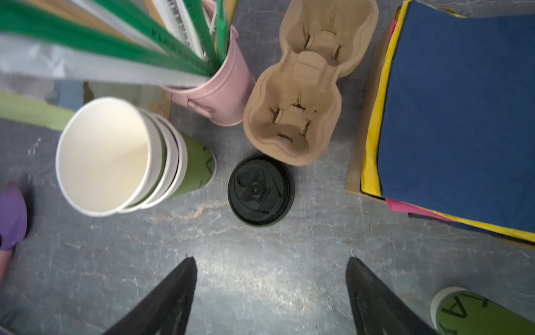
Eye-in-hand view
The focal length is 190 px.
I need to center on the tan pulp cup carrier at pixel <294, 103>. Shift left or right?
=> Right.
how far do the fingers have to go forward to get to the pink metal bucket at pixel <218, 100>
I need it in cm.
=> About 15.2 cm along the axis.
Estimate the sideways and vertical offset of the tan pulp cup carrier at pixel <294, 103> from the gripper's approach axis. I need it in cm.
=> It's 3.6 cm to the right and 3.7 cm up in the gripper's frame.
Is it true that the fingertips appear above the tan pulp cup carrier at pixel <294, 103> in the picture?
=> No.
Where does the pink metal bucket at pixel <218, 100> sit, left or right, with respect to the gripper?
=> Left, no doubt.
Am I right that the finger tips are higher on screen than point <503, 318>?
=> Yes.
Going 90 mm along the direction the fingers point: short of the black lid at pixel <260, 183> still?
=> Yes
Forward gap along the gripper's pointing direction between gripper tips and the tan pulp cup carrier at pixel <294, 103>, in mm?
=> Roughly 202 mm.
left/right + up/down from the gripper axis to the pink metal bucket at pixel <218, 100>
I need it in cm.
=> Aligning the claw with the pink metal bucket at pixel <218, 100> in gripper coordinates takes 5.5 cm to the left and 5.0 cm up.
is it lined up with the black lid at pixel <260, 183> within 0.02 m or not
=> No
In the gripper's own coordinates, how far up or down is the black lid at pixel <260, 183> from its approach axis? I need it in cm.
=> The TCP, moving up or down in the gripper's frame to center on the black lid at pixel <260, 183>, needs to go 3.9 cm down.
